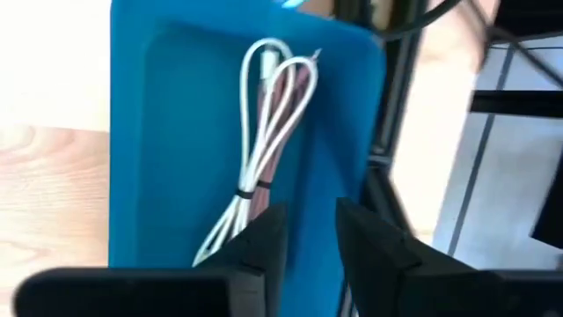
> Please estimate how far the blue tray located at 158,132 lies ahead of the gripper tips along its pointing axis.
Around 3.1 in.
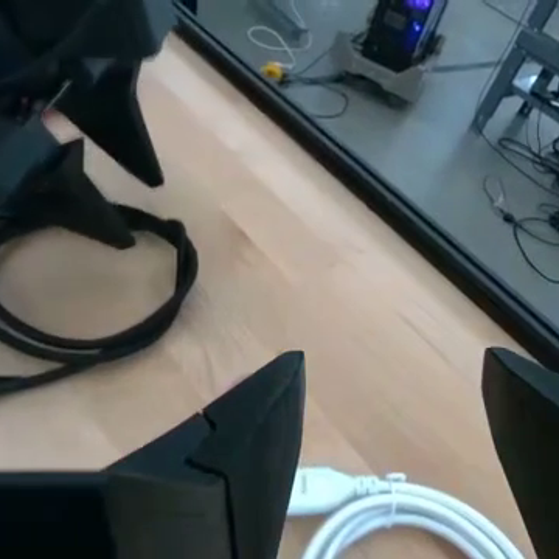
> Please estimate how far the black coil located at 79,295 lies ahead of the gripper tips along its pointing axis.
Around 6.3 in.
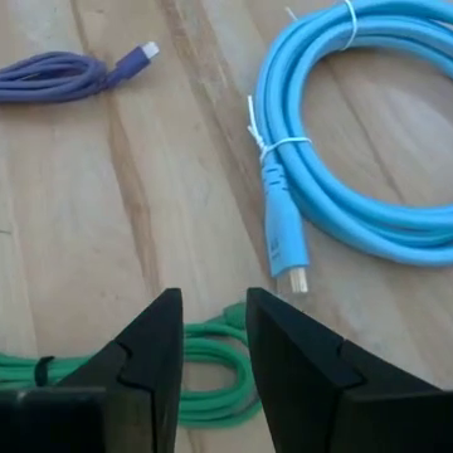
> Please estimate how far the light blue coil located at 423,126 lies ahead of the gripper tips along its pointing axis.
Around 4.2 in.
